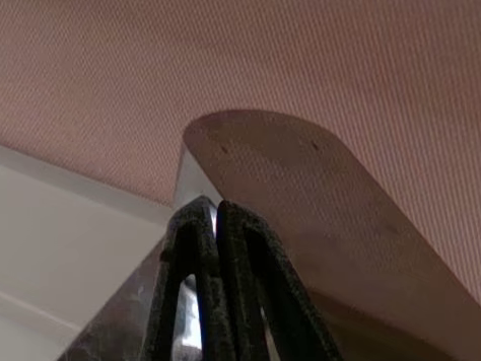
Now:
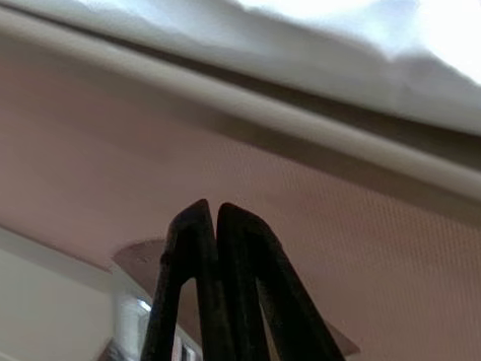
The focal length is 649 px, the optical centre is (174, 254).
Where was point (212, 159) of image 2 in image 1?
[278, 40]
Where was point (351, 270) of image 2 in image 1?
[444, 163]
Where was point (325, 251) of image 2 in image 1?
[412, 143]
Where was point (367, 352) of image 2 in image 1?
[462, 271]
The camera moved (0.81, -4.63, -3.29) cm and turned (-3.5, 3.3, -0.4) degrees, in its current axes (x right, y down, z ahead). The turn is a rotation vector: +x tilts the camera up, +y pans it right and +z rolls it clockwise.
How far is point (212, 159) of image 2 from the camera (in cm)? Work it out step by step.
In image 1: (278, 40)
Lens distortion: small
With the camera's turn undone = (278, 40) rotated by (3.5, -3.3, 0.4) degrees = (243, -2)
Shift in y = -2 - 159 = -161 px
Pixels from centre = -2 - 254 = -256 px
Depth = (focal length * move down - pixels from centre * move ahead) / shift = (649 * (-4.63) - (-256) * (-3.29)) / (-161) = (-3004.87 - 842.24) / (-161) = -3847.11 / (-161) = 23.9 cm
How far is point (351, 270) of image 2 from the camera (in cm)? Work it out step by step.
In image 1: (444, 163)
Lens distortion: small
With the camera's turn undone = (444, 163) rotated by (3.5, -3.3, 0.4) degrees = (404, 126)
Shift in y = 126 - 270 = -144 px
Pixels from centre = 126 - 254 = -128 px
Depth = (focal length * move down - pixels from centre * move ahead) / shift = (649 * (-4.63) - (-128) * (-3.29)) / (-144) = (-3004.87 - 421.12) / (-144) = -3425.99 / (-144) = 23.8 cm
